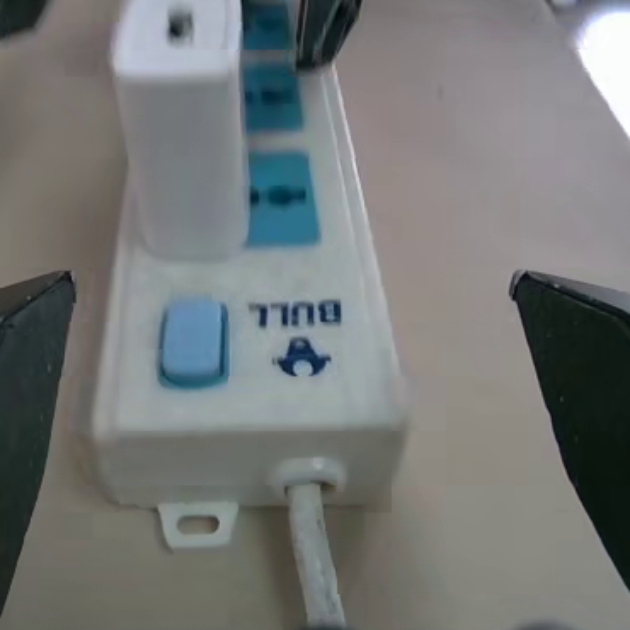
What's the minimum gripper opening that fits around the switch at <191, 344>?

The switch at <191, 344>: about 1.3 cm.

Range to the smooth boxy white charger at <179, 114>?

The smooth boxy white charger at <179, 114> sits about 12.0 cm away.

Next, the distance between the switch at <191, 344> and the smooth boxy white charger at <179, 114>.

roughly 4.2 cm

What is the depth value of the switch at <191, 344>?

Roughly 12.5 cm.

